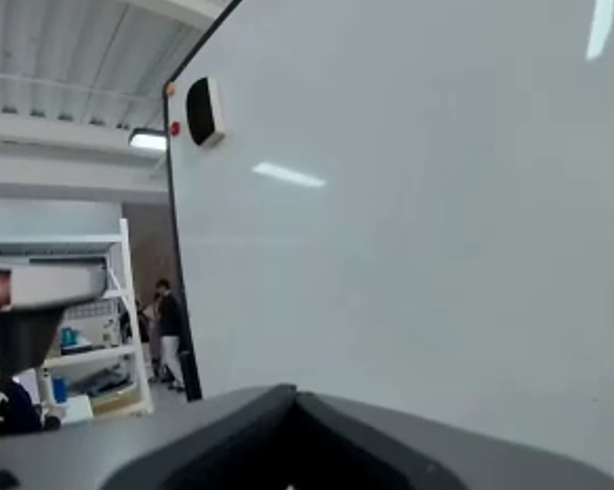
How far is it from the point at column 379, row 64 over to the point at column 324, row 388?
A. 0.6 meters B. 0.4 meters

B

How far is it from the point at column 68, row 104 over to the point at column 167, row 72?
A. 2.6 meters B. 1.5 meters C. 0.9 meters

C

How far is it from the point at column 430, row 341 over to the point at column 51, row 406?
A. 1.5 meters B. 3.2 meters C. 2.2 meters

C

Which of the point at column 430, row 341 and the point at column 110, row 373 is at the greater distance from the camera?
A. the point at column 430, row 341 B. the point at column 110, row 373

B

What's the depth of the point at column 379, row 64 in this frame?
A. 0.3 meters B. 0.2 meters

A

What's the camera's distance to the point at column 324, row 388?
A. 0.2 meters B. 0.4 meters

B

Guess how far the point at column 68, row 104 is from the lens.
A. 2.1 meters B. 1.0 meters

A

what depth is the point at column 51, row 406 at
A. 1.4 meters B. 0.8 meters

A

